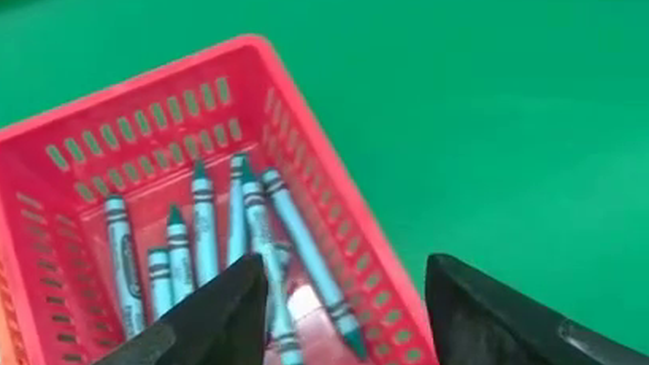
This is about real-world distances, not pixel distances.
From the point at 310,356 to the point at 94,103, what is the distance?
127mm

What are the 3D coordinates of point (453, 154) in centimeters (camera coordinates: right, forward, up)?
(6.1, 25.0, 1.3)

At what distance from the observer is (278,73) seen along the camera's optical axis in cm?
19.4

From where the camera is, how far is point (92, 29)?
0.893ft

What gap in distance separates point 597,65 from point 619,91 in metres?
0.02

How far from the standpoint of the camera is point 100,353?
181 mm

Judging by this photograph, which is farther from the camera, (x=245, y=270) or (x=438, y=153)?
(x=438, y=153)

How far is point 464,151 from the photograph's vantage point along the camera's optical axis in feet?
0.82

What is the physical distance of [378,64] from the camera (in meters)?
0.27

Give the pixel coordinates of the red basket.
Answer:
(340,232)

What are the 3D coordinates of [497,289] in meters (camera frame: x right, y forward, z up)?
(0.029, 0.088, -0.018)

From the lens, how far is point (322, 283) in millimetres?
207

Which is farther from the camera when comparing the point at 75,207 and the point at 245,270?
the point at 75,207

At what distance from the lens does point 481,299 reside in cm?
8.2

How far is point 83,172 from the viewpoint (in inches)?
7.99

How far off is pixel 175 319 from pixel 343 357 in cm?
14.2

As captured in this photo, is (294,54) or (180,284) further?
(294,54)

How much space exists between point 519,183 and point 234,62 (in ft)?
0.47
